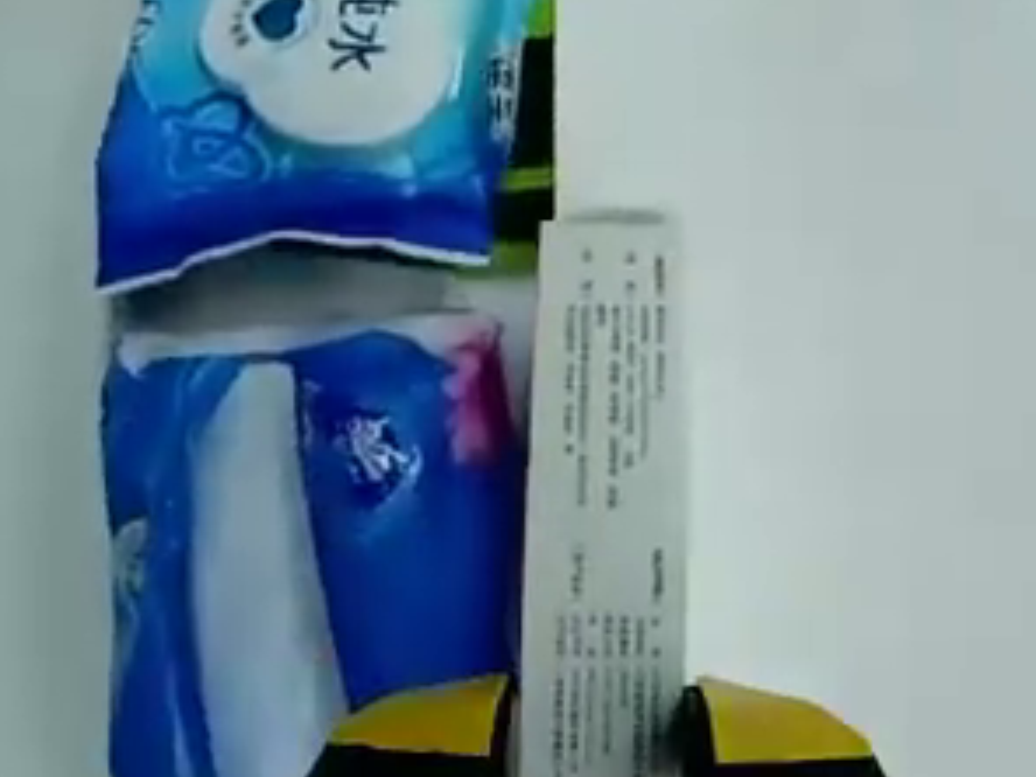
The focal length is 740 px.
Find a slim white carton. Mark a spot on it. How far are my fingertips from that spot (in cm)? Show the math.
Where the fingertips would meet: at (659, 637), depth ≈ 12.8 cm
Slim white carton: at (607, 488), depth ≈ 12.8 cm
Forward = object depth - fingertip depth = 12.8 - 12.8 = 0.0 cm
Right of the fingertips ≈ -1.0 cm
Down from the fingertips ≈ -2.9 cm
Total distance = sqrt(forward^2 + right^2 + down^2) = sqrt(0.0^2 + (-1.0)^2 + (-2.9)^2) = 3.1 cm
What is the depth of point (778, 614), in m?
0.193
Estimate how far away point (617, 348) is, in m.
0.138
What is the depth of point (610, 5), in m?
0.227
